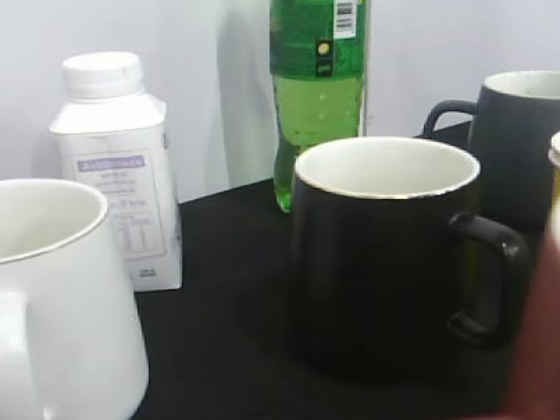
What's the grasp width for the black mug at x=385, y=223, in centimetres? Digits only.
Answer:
9.8
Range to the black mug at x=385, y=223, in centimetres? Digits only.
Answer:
27.1
